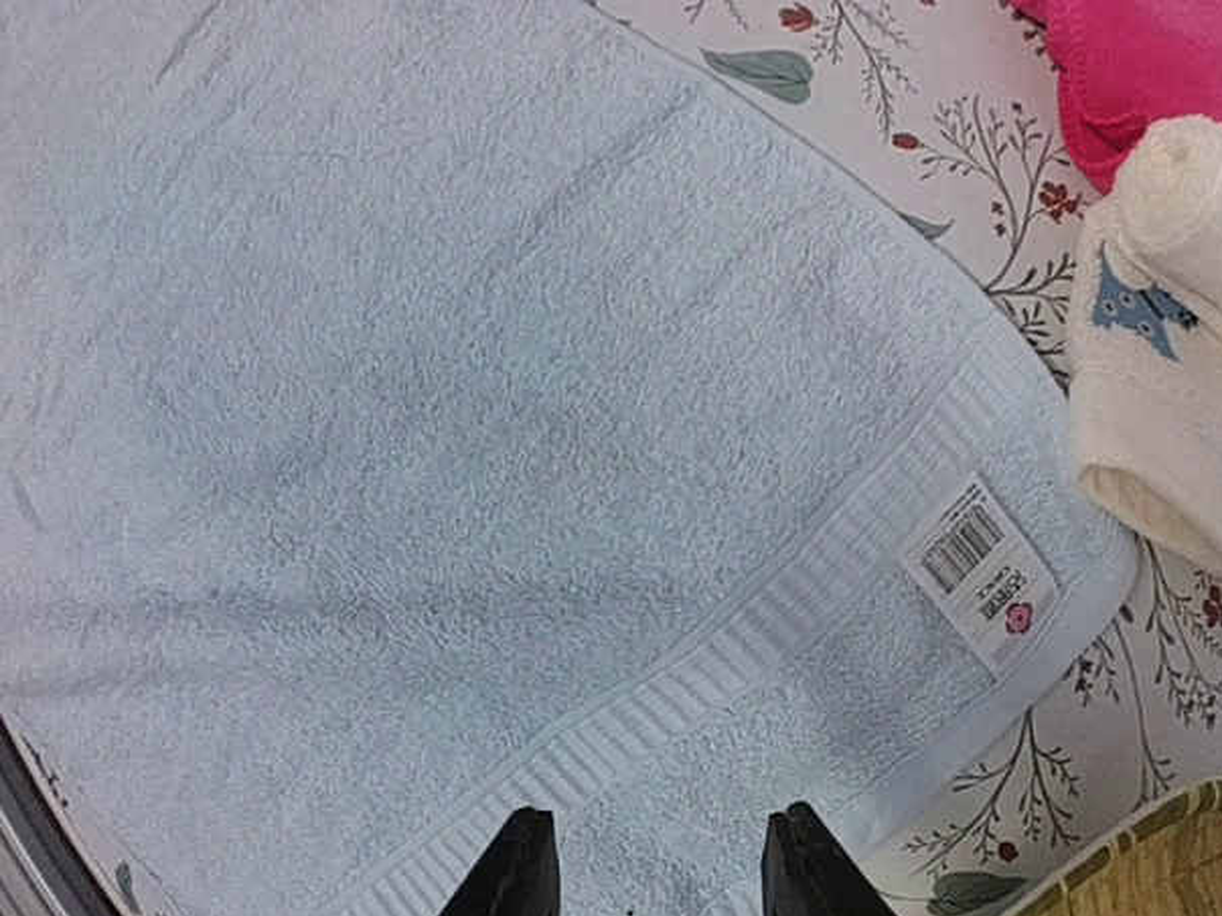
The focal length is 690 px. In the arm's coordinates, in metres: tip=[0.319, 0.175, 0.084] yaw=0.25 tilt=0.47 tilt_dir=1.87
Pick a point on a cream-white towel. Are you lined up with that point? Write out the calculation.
Cream-white towel: at (1182, 329)
Going straight down, the gripper lands at: (666, 696)
Gap right in the image ≈ 0.154 m
Gap up in the image ≈ 0.095 m
Image right, in the arm's axes = (cos(yaw), sin(yaw)) = (cos(0.25), sin(0.25)) = (0.969, 0.247)
Image up, in the arm's axes = (-sin(yaw), cos(yaw)) = (-0.247, 0.969)
Move = gap right × image right + gap up × image up = 0.154 × (0.969, 0.247) + 0.095 × (-0.247, 0.969) = (0.126, 0.130) m
Target = tip + move = (0.319, 0.175) + (0.126, 0.130) = (0.445, 0.305) m
Length of the move = √(0.126² + 0.130²) = 0.181 m
Lined up (within 0.02 m)? 0.181 ≥ 0.02, so no
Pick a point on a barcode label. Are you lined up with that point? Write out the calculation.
Barcode label: at (965, 546)
Going straight down, the gripper lands at: (666, 696)
Gap right in the image ≈ 0.080 m
Gap up in the image ≈ 0.036 m
Image right, in the arm's axes = (cos(yaw), sin(yaw)) = (cos(0.25), sin(0.25)) = (0.969, 0.247)
Image up, in the arm's axes = (-sin(yaw), cos(yaw)) = (-0.247, 0.969)
Move = gap right × image right + gap up × image up = 0.080 × (0.969, 0.247) + 0.036 × (-0.247, 0.969) = (0.069, 0.055) m
Target = tip + move = (0.319, 0.175) + (0.069, 0.055) = (0.388, 0.230) m
Length of the move = √(0.069² + 0.055²) = 0.088 m
Lined up (within 0.02 m)? 0.088 ≥ 0.02, so no
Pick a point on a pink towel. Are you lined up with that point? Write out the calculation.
Pink towel: at (1141, 61)
Going straight down, the gripper lands at: (666, 696)
Gap right in the image ≈ 0.143 m
Gap up in the image ≈ 0.172 m
Image right, in the arm's axes = (cos(yaw), sin(yaw)) = (cos(0.25), sin(0.25)) = (0.969, 0.247)
Image up, in the arm's axes = (-sin(yaw), cos(yaw)) = (-0.247, 0.969)
Move = gap right × image right + gap up × image up = 0.143 × (0.969, 0.247) + 0.172 × (-0.247, 0.969) = (0.096, 0.202) m
Target = tip + move = (0.319, 0.175) + (0.096, 0.202) = (0.415, 0.377) m
Length of the move = √(0.096² + 0.202²) = 0.224 m
Lined up (within 0.02 m)? 0.224 ≥ 0.02, so no
